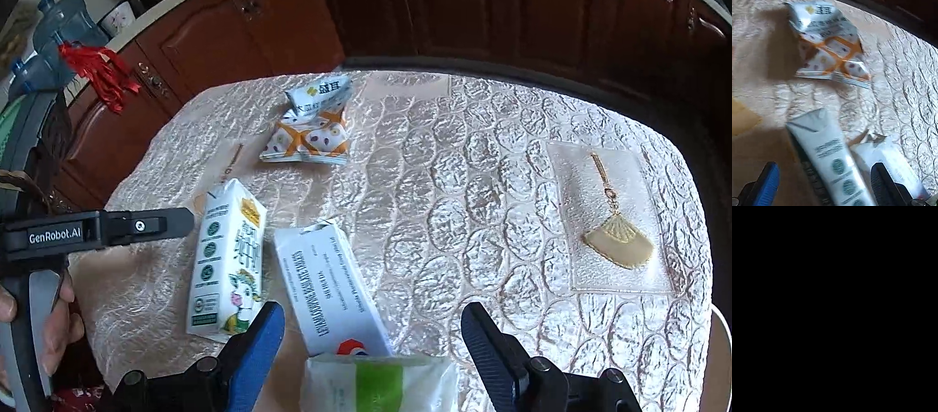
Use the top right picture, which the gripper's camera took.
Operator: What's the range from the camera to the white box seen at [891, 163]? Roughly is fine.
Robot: 18 cm
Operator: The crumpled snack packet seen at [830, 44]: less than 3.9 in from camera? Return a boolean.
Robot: false
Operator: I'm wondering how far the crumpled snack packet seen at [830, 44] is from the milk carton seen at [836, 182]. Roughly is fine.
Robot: 15 cm
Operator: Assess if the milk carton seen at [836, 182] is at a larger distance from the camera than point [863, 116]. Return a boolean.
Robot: false
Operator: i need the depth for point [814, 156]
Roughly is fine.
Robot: 13 cm
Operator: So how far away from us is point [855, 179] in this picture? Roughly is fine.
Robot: 13 cm
